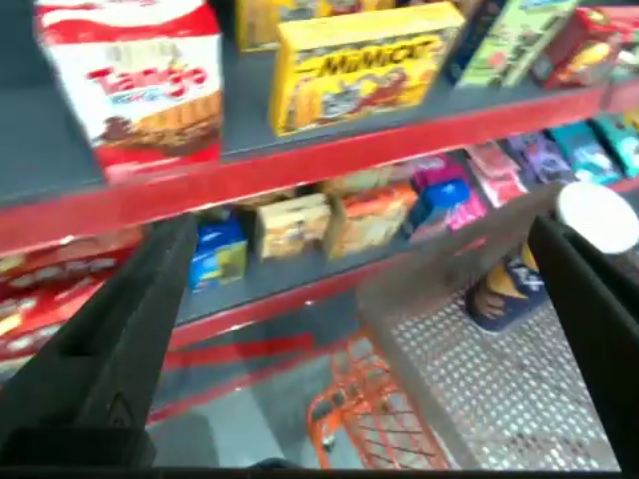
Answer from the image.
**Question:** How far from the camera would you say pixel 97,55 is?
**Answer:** Depth: 10.7in.

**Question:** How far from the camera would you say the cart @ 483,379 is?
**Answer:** Depth: 20.1in.

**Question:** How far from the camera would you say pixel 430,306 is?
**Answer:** Depth: 21.1in.

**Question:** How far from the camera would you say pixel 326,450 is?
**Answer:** Depth: 42.0in.

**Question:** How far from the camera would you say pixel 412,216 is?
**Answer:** Depth: 35.5in.

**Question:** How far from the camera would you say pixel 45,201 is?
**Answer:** Depth: 13.9in.

